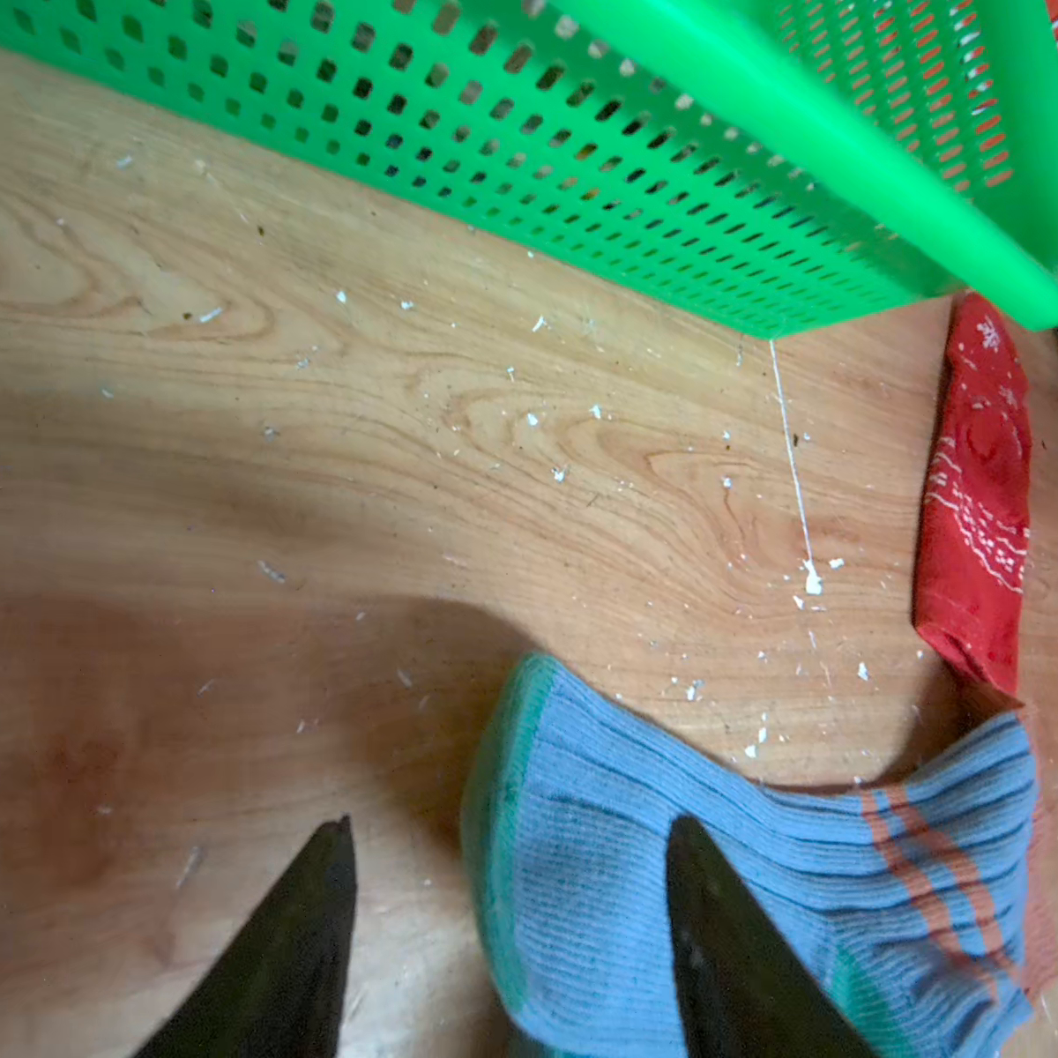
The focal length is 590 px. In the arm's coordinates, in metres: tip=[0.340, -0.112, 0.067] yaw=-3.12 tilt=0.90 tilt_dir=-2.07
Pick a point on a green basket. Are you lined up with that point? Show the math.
Green basket: at (625, 126)
Where the gripper would land if it went straight down: (388, 800)
Error right in the image ≈ 0.021 m
Error up in the image ≈ 0.133 m
Image right, in the arm's axes = (cos(yaw), sin(yaw)) = (cos(-3.12), sin(-3.12)) = (-1.000, -0.022)
Image up, in the arm's axes = (-sin(yaw), cos(yaw)) = (0.022, -1.000)
Move = error right × image right + error up × image up = 0.021 × (-1.000, -0.022) + 0.133 × (0.022, -1.000) = (-0.018, -0.133) m
Target = tip + move = (0.340, -0.112) + (-0.018, -0.133) = (0.322, -0.245) m
Distance to move = √((-0.018)² + (-0.133)²) = 0.134 m
Lined up (within 0.02 m)? 0.134 ≥ 0.02, so no
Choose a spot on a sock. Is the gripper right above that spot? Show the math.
Sock: at (883, 875)
Where the gripper would land if it went straight down: (388, 800)
Error right in the image ≈ 0.185 m
Error up in the image ≈ -0.038 m
Image right, in the arm's axes = (cos(yaw), sin(yaw)) = (cos(-3.12), sin(-3.12)) = (-1.000, -0.022)
Image up, in the arm's axes = (-sin(yaw), cos(yaw)) = (0.022, -1.000)
Move = error right × image right + error up × image up = 0.185 × (-1.000, -0.022) + (-0.038) × (0.022, -1.000) = (-0.186, 0.034) m
Target = tip + move = (0.340, -0.112) + (-0.186, 0.034) = (0.154, -0.078) m
Distance to move = √((-0.186)² + 0.034²) = 0.189 m
Lined up (within 0.02 m)? 0.189 ≥ 0.02, so no
